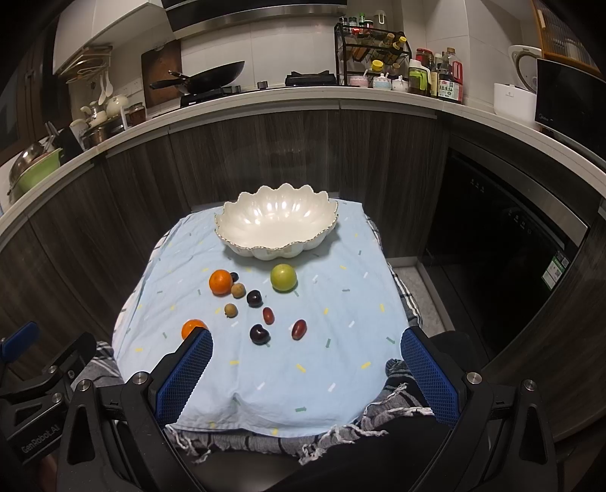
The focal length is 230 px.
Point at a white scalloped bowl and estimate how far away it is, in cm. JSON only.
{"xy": [277, 227], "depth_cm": 57.7}
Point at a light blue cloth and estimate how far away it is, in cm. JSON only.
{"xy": [333, 303], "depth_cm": 39.4}
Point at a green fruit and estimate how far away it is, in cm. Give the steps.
Location: (283, 277)
Endpoints: (283, 263), (283, 293)
Size in the image = 293 - 263 = 30 px
True size: about 5.2 cm
Depth = focal length * true size / size in the image = 230 * 5.2 / 30 = 39.9 cm
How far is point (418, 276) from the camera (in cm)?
108.4
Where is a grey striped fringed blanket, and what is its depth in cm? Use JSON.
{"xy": [383, 420], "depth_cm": 19.3}
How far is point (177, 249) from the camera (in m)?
0.53
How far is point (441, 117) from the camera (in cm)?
61.2
